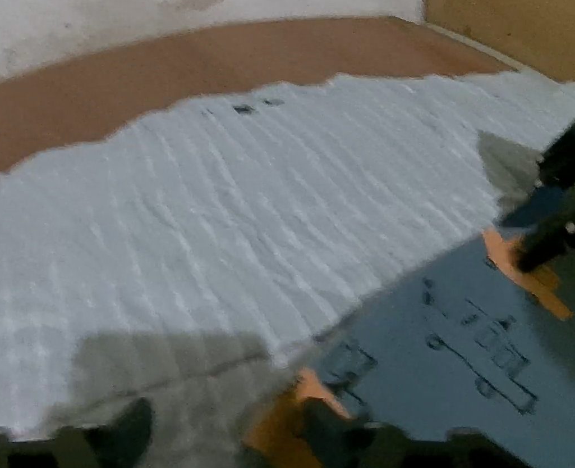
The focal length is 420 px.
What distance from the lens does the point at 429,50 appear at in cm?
92.5

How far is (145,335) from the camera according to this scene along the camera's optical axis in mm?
216

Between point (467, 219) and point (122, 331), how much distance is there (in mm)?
257

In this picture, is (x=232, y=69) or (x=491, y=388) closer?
(x=491, y=388)

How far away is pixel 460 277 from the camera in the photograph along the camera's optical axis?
24.7 centimetres

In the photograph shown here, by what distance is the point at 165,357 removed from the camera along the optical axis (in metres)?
0.207

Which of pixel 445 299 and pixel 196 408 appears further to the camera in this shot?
pixel 445 299

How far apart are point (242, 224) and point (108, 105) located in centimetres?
48.0

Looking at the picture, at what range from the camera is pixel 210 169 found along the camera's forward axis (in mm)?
343

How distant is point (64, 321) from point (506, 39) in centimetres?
135.4

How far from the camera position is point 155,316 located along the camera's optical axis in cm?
22.6

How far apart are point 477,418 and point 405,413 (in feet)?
0.133

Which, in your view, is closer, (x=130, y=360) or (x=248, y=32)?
(x=130, y=360)

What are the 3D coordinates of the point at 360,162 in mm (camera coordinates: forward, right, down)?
(355, 63, -62)

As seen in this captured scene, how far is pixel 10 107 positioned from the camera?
0.694 m

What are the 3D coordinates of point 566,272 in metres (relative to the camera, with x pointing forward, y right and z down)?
(0.255, 0.204, 0.017)

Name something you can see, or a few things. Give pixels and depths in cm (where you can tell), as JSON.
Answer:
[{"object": "cardboard panel", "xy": [534, 1]}, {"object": "pale blue ribbed sheet", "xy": [169, 231], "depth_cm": 28.2}, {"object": "brown mattress", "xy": [113, 80], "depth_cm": 73.5}, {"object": "pants", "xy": [478, 343], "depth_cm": 21.6}]

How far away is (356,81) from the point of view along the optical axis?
512 millimetres
